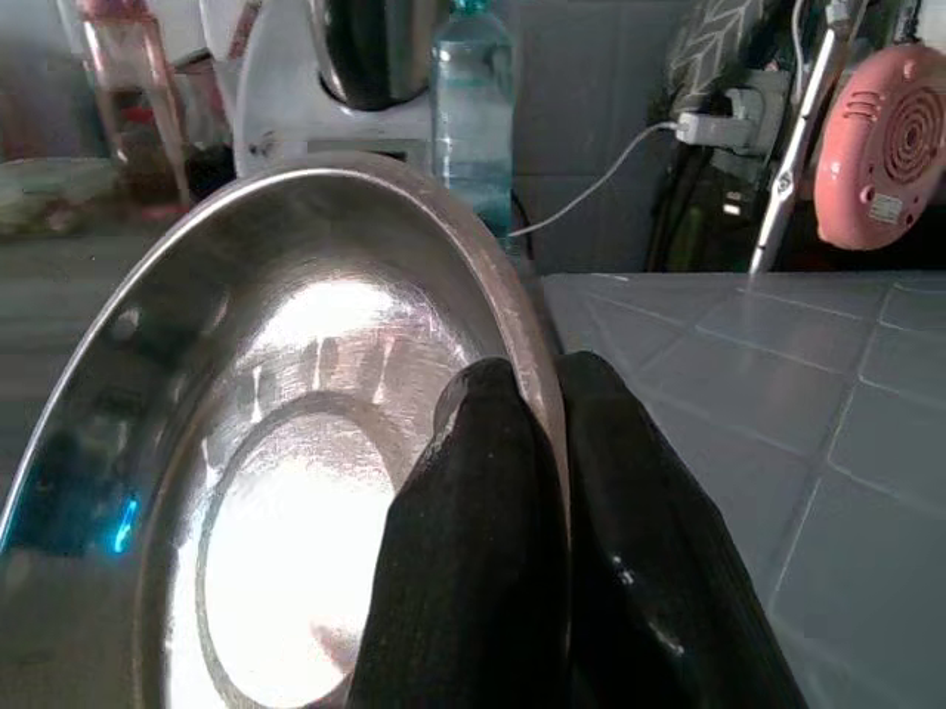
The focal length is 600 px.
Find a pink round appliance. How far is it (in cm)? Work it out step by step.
Pixel: (883, 148)
Opposite edges: (878, 50), (878, 248)
Size in the image = 248 − 50 = 198 px
True size ≈ 14.8 cm
Depth = focal length × true size / size in the image = 600 × 14.8 / 198 = 44.8 cm
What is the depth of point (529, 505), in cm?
6.2
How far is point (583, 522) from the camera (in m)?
0.065
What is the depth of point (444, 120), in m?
0.477
